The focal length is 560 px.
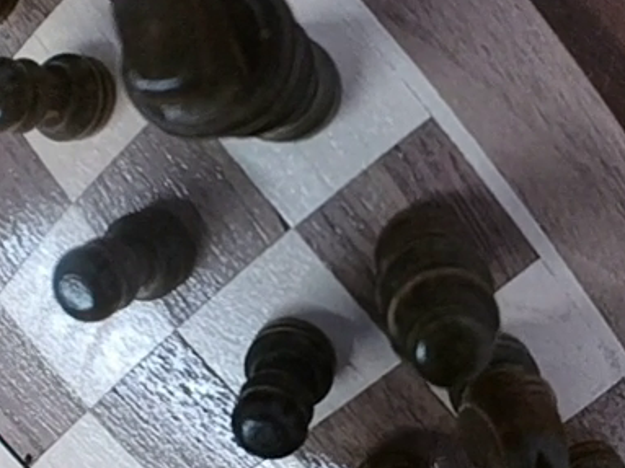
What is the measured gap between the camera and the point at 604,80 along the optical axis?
104 mm

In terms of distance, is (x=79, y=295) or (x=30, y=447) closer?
(x=79, y=295)

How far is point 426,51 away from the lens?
0.085m

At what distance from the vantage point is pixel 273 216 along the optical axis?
3.70 inches

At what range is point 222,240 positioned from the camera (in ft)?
0.314

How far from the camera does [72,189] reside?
0.098 m

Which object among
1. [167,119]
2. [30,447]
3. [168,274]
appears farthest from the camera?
[30,447]

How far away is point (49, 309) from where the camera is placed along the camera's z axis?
0.340 ft

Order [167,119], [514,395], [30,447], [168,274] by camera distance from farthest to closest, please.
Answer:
[30,447]
[168,274]
[514,395]
[167,119]

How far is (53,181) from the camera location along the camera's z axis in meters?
0.098

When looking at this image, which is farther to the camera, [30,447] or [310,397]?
[30,447]

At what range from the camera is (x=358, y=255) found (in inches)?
3.67

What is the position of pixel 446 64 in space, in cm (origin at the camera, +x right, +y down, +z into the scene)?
(2.1, -2.8, 8.5)

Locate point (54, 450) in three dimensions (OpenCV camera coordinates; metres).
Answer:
(-0.060, 0.048, 0.111)

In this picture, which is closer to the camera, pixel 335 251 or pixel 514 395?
pixel 514 395

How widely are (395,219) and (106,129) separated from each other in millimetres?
54

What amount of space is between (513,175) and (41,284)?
91 mm

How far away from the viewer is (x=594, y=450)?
91 millimetres

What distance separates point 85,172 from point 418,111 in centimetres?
6.1

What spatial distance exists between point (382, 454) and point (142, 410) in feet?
0.159

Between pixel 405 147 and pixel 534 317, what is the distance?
0.123 feet

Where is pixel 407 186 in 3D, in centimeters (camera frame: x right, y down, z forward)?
(1.5, -0.8, 9.0)
